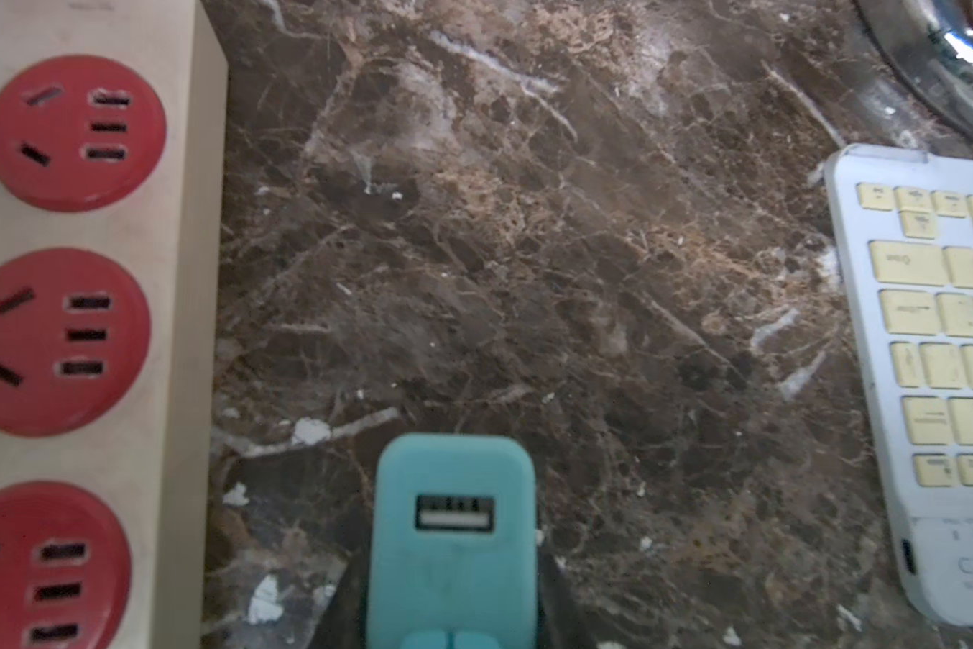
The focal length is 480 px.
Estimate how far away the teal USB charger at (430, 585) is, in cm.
7.2
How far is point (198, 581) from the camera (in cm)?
11.4
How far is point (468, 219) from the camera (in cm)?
15.3
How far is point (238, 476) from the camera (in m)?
0.125
